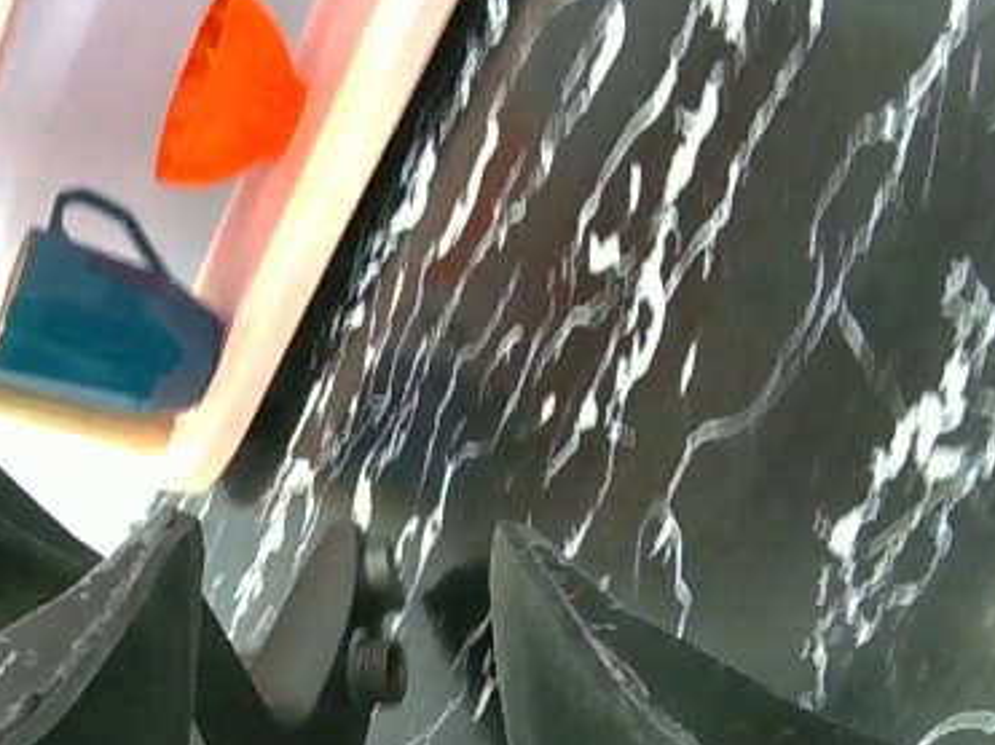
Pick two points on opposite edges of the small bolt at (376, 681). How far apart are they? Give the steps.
Physical size ≈ 2.0 cm
Edges: (376, 636), (376, 706)
Size in the image = 706 − 636 = 70 px
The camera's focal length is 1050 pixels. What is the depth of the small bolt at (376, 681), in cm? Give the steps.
Distance from the camera = focal length × physical size ÷ size in the image = 1050 × 2.0 ÷ 70 = 30.0 cm
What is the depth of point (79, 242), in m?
0.557
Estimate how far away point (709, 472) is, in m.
0.240
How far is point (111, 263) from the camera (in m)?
0.546
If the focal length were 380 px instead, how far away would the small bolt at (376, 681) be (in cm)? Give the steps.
Distance from the camera = focal length × physical size ÷ size in the image = 380 × 2.0 ÷ 70 = 10.9 cm
